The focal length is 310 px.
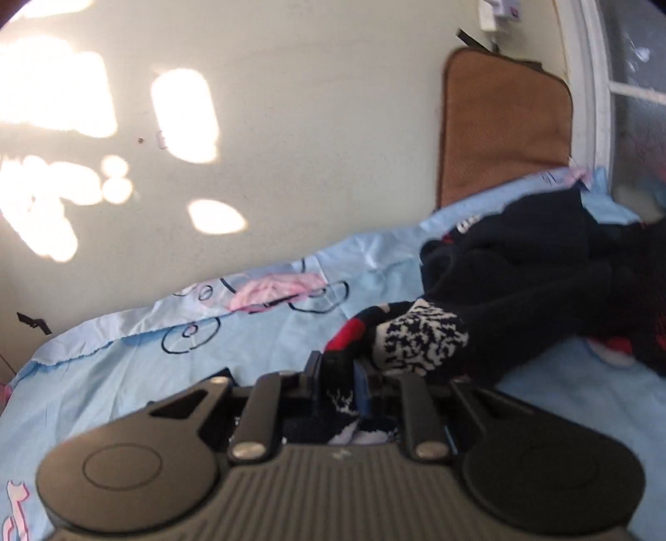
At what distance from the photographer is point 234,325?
0.27 metres

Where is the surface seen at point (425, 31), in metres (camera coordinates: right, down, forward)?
(0.126, -0.377, 0.328)

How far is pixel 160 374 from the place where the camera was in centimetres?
22.9

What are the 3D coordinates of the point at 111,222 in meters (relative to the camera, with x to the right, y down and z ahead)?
(-0.317, -0.090, 0.340)

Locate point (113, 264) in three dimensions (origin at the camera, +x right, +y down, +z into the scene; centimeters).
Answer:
(-33.1, -3.4, 36.7)

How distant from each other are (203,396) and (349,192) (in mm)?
387

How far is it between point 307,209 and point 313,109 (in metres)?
0.14

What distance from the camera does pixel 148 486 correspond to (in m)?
0.04

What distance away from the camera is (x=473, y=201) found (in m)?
0.40

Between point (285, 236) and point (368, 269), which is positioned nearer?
point (368, 269)

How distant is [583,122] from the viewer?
44.8 cm

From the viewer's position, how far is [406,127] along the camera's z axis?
1.315 feet

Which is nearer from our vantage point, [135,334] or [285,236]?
[135,334]

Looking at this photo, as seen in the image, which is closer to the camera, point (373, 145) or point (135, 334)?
point (135, 334)

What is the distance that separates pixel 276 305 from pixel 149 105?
0.30 m

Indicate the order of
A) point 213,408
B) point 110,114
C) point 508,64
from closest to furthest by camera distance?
point 213,408 → point 110,114 → point 508,64

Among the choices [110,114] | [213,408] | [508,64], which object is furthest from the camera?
[508,64]

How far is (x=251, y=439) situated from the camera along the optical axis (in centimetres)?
6.4

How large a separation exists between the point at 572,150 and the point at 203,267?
763mm

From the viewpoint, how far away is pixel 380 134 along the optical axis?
0.40 metres

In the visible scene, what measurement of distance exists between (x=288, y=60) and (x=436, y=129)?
23.7cm

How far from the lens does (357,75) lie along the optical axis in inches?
13.66

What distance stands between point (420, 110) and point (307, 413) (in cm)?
44.1
